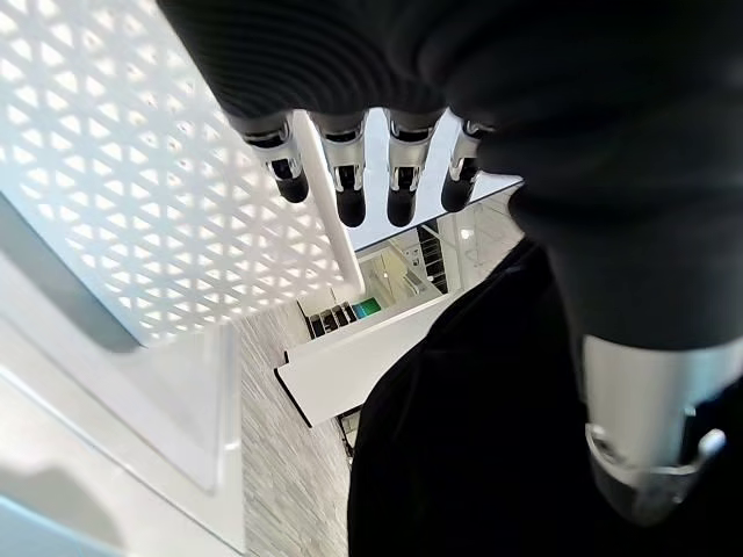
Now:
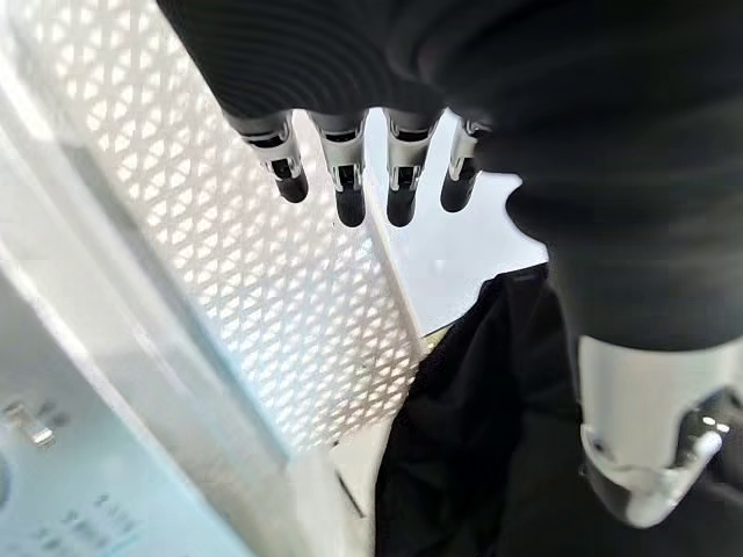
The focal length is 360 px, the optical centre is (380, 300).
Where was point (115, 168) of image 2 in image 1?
out of view
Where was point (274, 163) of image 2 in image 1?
on the gripper
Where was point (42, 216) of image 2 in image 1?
out of view
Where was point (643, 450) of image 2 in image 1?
on the gripper
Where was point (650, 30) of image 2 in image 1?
on the gripper
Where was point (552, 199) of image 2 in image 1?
on the gripper
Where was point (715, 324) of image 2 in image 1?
on the gripper
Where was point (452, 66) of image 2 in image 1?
on the gripper
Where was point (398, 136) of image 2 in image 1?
on the gripper
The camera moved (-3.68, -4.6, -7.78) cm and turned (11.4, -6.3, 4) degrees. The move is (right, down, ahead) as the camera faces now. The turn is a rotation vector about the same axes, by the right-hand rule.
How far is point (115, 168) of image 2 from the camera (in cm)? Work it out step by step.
Same point in image 1: out of view, so can't triangulate
Estimated depth ≈ 21.6 cm
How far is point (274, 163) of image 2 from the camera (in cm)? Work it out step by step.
Same point in image 1: it moves with the camera, so can't triangulate
Estimated depth ≈ 13.2 cm
